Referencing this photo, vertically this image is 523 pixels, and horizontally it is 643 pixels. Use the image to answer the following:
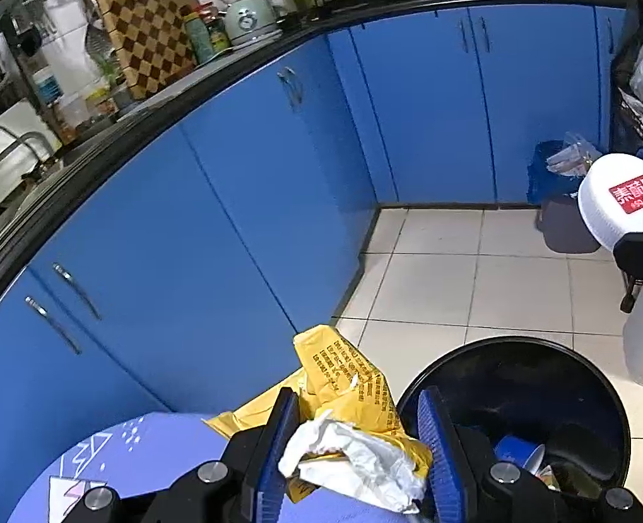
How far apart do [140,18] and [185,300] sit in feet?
2.93

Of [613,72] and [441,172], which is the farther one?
[441,172]

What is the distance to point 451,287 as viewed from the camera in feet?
3.71

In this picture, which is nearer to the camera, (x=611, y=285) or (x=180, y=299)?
(x=180, y=299)

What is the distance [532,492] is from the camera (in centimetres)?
5.9

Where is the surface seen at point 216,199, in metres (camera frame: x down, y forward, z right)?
(-0.125, 0.748, -0.209)

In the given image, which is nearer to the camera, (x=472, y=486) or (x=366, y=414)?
(x=472, y=486)

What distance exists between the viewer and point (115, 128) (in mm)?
641

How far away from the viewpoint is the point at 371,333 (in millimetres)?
1102

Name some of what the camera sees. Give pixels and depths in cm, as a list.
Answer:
- pale tiled floor [460,280]: 114.0 cm

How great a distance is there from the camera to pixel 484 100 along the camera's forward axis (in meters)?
1.07

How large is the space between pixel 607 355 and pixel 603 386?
2.275 feet

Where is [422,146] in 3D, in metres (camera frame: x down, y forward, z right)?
(-0.407, 1.283, 0.341)

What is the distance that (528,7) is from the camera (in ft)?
2.65

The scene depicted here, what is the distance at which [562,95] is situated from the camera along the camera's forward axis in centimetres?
94.1

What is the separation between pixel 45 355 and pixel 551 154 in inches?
51.16

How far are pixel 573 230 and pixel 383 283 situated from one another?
0.63 meters

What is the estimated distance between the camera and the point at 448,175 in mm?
1323
